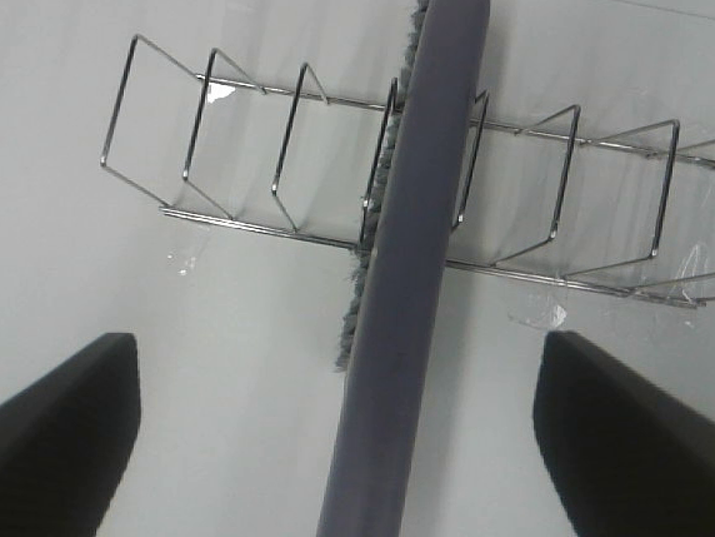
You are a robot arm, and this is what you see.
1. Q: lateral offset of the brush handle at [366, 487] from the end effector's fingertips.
right 0.5 inches
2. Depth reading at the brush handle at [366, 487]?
9.1 inches
